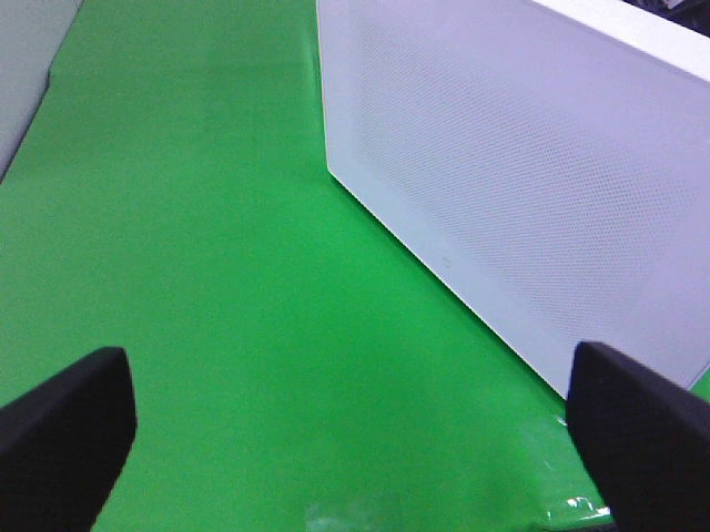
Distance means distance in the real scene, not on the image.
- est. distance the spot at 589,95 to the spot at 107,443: 225 mm
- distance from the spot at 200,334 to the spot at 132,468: 105 mm
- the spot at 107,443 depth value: 108 mm
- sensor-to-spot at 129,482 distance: 359 mm
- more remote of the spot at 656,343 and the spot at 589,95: The spot at 656,343
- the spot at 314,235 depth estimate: 498 mm
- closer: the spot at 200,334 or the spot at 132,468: The spot at 132,468
